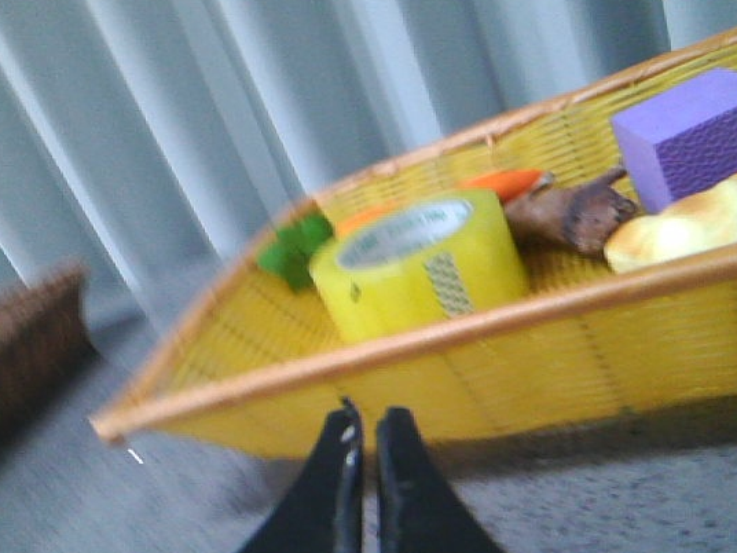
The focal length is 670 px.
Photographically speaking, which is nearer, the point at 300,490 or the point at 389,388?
the point at 300,490

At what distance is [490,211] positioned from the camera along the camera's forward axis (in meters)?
0.353

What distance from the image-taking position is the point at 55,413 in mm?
519

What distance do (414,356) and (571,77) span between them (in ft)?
1.540

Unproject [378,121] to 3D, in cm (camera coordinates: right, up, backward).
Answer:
(1.1, 16.2, -70.4)

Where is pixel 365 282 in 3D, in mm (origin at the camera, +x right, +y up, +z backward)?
(-2, -3, -334)

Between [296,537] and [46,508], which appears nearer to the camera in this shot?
[296,537]

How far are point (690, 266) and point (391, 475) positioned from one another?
0.127m

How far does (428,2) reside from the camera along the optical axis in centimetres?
61.8

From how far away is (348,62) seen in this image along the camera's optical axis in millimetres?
680

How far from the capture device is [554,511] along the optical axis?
22.8 centimetres

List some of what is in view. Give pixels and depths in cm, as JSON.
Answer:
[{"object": "purple block", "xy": [701, 131], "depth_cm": 30.8}]

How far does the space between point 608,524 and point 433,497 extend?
0.155 meters

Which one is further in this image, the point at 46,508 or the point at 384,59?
the point at 384,59

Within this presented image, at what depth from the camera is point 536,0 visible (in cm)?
59.2

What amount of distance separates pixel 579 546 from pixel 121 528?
0.224 m

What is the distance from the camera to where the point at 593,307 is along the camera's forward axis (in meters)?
0.194

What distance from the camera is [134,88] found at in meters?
0.701
